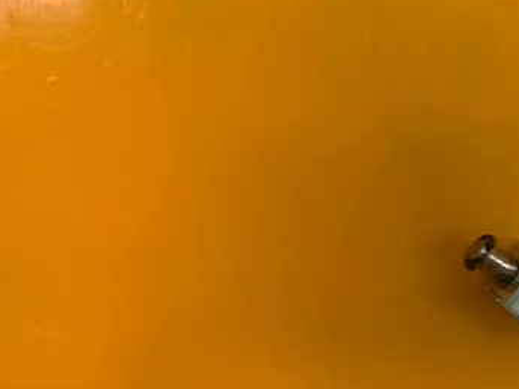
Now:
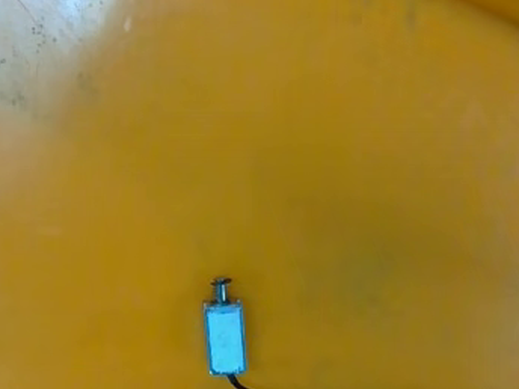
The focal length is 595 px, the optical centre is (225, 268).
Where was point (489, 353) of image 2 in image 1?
out of view
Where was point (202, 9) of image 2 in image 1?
out of view
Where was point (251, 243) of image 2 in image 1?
out of view
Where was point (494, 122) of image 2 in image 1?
out of view
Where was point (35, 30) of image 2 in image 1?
out of view
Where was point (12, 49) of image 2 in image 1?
out of view
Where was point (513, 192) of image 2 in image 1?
out of view
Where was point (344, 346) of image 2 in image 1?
out of view
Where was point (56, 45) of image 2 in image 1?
out of view
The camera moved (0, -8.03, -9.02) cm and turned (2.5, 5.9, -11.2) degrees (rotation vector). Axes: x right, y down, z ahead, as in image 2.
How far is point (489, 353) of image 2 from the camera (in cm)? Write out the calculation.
In image 1: out of view, so can't triangulate
Depth by eye ≈ 19.1 cm
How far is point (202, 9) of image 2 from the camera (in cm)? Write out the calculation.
In image 1: out of view, so can't triangulate
Depth by eye ≈ 15.8 cm
